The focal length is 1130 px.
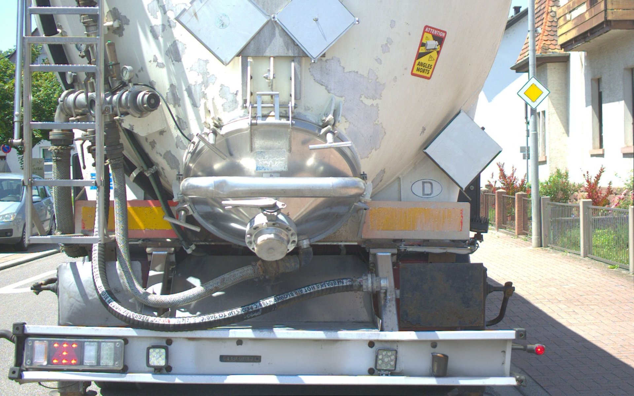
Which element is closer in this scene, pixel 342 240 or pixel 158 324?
pixel 158 324

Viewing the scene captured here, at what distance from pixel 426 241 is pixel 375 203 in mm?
374

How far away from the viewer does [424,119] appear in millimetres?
5608

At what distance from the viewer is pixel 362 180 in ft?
17.5

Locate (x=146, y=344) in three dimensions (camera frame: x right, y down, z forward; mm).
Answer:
(-762, 677, 5118)

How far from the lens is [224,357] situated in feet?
17.2

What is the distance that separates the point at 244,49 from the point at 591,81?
24.4 metres

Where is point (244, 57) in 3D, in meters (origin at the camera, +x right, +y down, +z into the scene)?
(-0.32, -0.61, 5.13)

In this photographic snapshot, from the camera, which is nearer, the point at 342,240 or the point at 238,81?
the point at 238,81

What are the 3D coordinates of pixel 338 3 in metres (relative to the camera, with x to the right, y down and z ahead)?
(0.11, -0.86, 5.12)

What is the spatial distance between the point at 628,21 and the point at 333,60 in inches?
767

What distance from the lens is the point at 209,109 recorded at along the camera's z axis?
5.24 meters

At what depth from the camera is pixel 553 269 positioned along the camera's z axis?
15.5m

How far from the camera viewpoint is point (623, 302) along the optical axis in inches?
473

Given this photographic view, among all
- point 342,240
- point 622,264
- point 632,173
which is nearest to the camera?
point 342,240

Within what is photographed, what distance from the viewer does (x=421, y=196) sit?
596cm

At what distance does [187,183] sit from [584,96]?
82.5 feet

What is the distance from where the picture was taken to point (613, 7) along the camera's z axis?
77.0 ft

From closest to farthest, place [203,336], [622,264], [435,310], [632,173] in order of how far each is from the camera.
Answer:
1. [203,336]
2. [435,310]
3. [622,264]
4. [632,173]

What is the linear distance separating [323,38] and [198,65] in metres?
0.60

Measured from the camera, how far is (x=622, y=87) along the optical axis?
2571cm

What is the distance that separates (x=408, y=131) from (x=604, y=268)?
1079 cm

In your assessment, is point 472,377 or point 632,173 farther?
point 632,173
